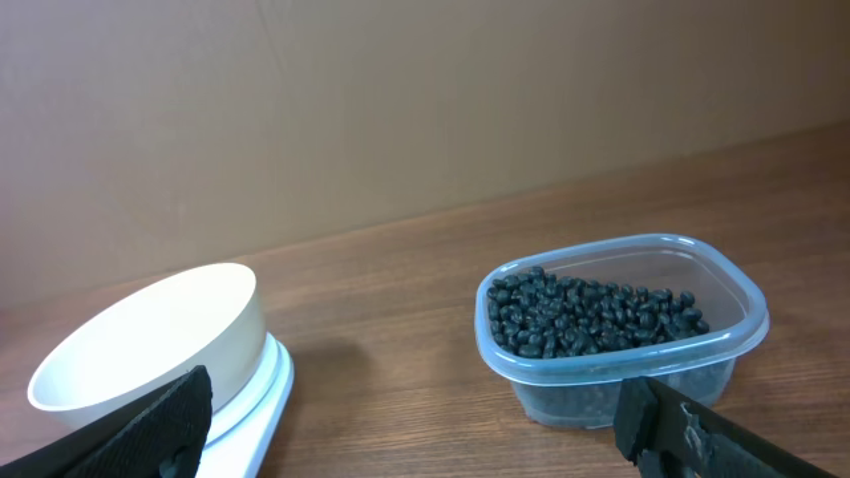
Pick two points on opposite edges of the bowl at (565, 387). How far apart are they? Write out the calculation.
True size ≈ 15.6 cm
Edge pixels: (482, 357), (764, 301)
Size in the image = √((764 - 482)² + (357 - 301)²) = 288 px
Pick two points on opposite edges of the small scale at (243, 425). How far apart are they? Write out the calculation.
True size ≈ 4.0 cm
Edge pixels: (228, 403), (277, 423)
Size in the image = √((277 - 228)² + (423 - 403)²) = 53 px
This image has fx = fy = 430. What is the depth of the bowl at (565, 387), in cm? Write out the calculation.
Depth = focal length × true size / size in the image = 430 × 15.6 / 288 = 23.3 cm
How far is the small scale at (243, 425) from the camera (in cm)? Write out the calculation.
Depth = focal length × true size / size in the image = 430 × 4.0 / 53 = 32.5 cm
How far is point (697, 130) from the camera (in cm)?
56.0
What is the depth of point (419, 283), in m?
0.48
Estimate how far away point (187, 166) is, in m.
0.63
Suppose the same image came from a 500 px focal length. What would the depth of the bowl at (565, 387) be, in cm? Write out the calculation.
Depth = focal length × true size / size in the image = 500 × 15.6 / 288 = 27.1 cm
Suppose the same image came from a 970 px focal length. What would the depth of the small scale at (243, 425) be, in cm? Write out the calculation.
Depth = focal length × true size / size in the image = 970 × 4.0 / 53 = 73.2 cm
